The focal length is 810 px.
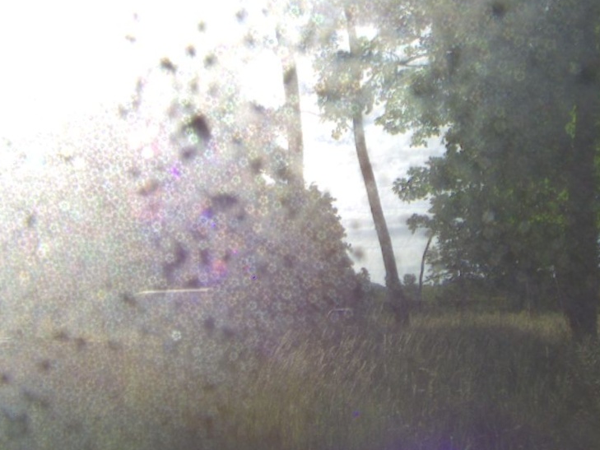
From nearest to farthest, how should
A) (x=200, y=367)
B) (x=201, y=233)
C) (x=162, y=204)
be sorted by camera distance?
1. (x=200, y=367)
2. (x=201, y=233)
3. (x=162, y=204)

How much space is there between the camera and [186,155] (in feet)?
38.3

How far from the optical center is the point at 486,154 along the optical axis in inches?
688

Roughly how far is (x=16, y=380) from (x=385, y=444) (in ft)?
9.64

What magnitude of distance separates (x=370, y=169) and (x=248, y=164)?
1001cm

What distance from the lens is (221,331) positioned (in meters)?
9.34

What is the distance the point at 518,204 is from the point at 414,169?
2.44 meters

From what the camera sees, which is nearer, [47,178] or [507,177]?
[47,178]

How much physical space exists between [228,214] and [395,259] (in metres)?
10.2

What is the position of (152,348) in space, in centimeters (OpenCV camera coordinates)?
(-178, 142, 961)

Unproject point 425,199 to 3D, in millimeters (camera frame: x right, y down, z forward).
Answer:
(2957, -548, 19309)

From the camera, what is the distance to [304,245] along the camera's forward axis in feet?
62.0

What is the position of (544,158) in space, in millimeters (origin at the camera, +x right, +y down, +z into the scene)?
(4930, -1267, 16621)

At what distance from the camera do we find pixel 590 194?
1710 cm

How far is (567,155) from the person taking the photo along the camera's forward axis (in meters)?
16.7

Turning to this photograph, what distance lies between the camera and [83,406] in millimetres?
6492

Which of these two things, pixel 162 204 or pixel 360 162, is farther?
pixel 360 162

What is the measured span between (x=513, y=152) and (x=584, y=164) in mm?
1500

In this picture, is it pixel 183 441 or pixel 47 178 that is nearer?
pixel 183 441

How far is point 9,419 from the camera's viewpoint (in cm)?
651

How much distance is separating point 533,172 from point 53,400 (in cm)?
1214

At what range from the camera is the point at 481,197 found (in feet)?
57.4

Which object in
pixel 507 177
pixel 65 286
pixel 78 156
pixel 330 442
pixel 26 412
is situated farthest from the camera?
pixel 65 286
